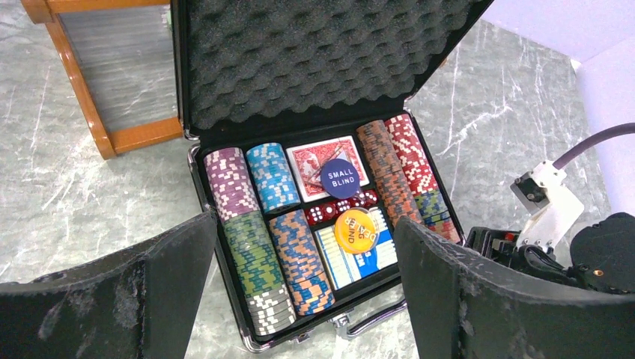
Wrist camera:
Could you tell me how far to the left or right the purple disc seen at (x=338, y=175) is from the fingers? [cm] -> 2.9 centimeters right
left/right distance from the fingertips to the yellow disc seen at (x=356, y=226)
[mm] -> 48 millimeters right
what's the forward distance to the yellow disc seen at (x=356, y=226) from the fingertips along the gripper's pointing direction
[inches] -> 4.2 inches
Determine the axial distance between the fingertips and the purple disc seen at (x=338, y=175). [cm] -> 15.7 centimeters
